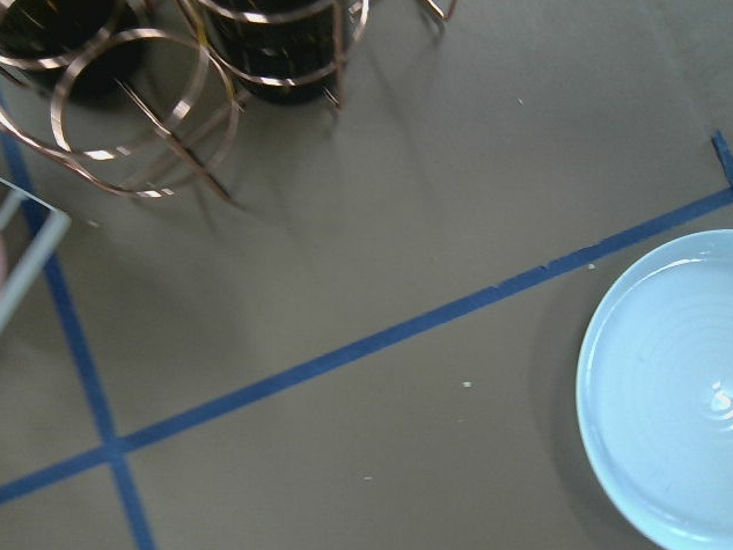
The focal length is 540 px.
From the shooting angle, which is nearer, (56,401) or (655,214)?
(56,401)

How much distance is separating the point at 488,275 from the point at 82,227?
23.7cm

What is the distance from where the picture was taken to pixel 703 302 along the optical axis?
320mm

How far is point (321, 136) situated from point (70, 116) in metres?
0.148

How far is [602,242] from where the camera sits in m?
0.325

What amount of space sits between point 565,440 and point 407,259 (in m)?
0.139

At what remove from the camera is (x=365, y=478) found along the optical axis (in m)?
0.302

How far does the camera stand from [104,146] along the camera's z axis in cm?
31.5

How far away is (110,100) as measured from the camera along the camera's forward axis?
319mm

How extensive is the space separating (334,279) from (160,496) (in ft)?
0.503

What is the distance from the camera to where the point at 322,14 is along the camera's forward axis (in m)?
0.239

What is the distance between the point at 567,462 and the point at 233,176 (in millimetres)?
255

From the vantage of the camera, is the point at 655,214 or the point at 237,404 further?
the point at 655,214

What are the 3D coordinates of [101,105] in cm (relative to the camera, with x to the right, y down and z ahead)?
(-15.6, -10.0, 31.8)

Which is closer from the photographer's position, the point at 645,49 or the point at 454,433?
the point at 454,433

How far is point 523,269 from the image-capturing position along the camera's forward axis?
32.0cm

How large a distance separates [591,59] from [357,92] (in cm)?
14.8

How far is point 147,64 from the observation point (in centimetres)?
32.2

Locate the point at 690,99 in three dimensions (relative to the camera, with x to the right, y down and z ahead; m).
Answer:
(0.204, -0.111, 0.337)

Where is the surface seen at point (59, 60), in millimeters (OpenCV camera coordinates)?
(-154, -108, 270)

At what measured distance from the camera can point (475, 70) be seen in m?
0.332
